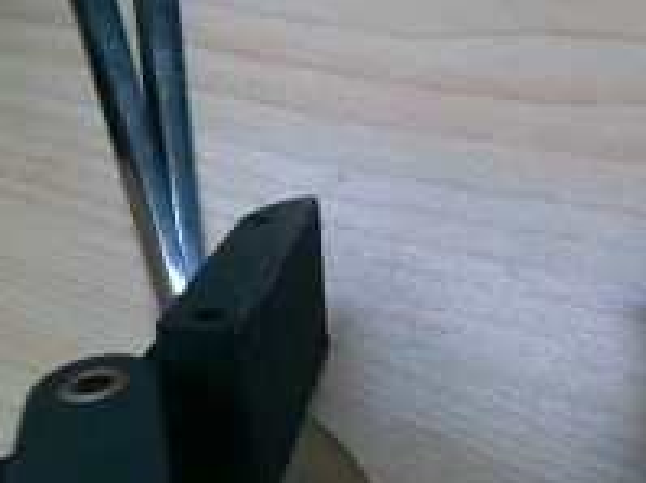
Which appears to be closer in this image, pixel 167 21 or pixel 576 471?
pixel 576 471

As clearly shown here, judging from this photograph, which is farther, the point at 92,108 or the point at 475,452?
the point at 92,108

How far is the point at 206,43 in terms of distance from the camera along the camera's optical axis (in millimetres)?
141

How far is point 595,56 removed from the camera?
127mm

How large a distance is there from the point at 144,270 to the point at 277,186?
25 mm

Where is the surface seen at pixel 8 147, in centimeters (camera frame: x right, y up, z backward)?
(-5.4, 1.7, -13.5)

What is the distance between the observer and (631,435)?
9.4 cm

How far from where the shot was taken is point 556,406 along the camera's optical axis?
9.7 cm

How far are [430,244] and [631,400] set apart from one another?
39 mm

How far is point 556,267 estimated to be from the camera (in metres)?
0.11

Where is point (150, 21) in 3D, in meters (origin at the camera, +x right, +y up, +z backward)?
(-0.033, 0.043, -0.145)

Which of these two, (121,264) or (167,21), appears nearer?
(121,264)

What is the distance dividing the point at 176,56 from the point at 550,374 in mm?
91

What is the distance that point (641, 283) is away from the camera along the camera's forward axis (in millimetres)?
104

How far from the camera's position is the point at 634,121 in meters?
0.12

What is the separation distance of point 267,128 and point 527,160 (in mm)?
46

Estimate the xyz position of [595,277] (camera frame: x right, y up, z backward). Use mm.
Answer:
(43, -6, -106)

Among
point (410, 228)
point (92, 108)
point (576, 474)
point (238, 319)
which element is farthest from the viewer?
point (92, 108)

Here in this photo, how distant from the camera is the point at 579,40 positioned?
0.13m

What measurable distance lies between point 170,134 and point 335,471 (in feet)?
0.23

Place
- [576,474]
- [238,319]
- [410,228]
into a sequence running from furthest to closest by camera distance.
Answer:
1. [410,228]
2. [576,474]
3. [238,319]

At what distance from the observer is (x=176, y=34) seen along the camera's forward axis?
0.14 metres

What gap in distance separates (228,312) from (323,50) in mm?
81
